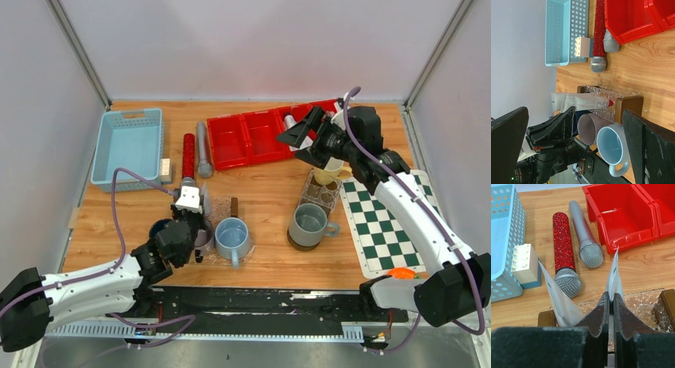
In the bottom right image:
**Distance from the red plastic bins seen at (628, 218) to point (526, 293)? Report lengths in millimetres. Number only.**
304

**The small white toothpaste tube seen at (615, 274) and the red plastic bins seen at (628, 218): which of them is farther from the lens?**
red plastic bins

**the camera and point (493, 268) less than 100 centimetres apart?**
Yes

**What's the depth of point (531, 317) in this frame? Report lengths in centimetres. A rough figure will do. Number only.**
32

